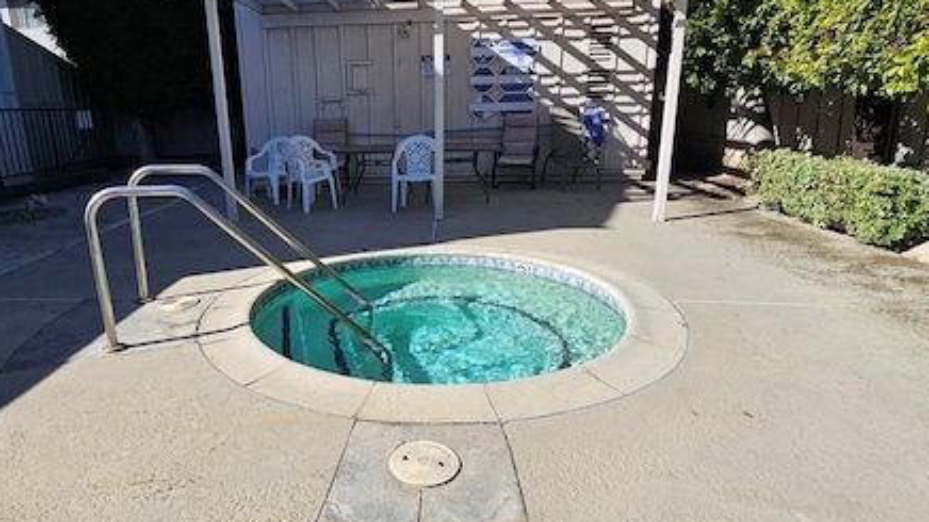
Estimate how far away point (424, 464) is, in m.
2.133
